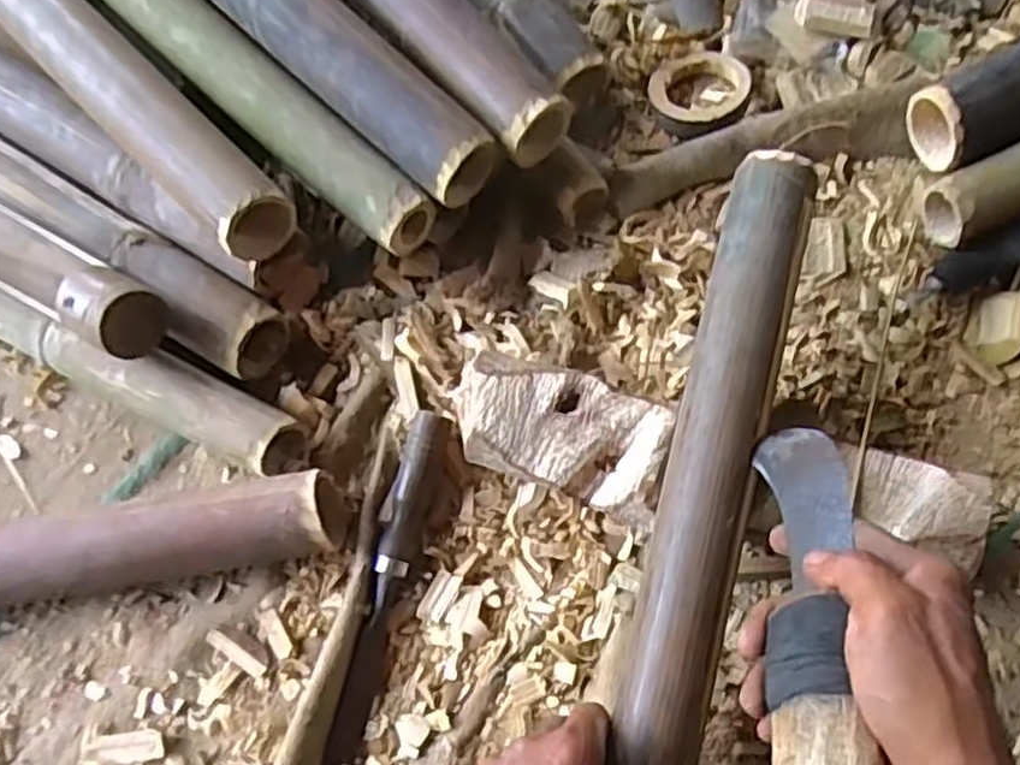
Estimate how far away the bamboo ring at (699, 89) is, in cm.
60.6
